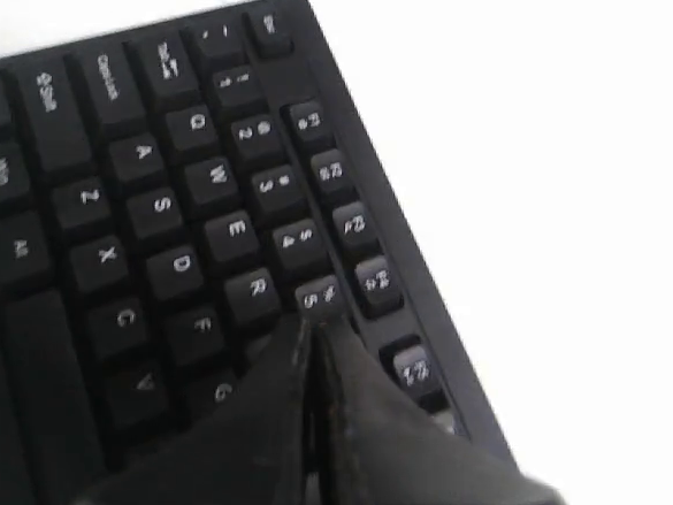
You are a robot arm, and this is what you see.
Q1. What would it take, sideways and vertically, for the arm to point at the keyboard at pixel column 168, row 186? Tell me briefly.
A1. 4.3 cm to the left and 2.4 cm up.

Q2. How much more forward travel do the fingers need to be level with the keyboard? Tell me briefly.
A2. 6.7 cm or so.

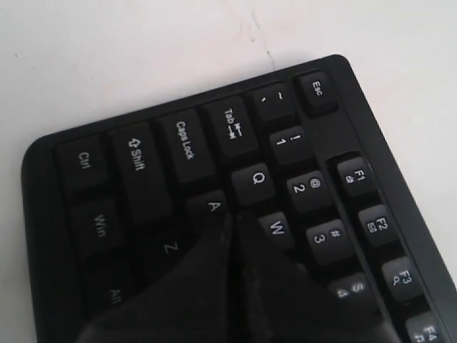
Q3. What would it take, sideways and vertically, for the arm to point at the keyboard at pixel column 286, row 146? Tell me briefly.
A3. 2.1 cm to the right and 3.1 cm up.

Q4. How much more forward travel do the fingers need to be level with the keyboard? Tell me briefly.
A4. 2.5 cm or so.

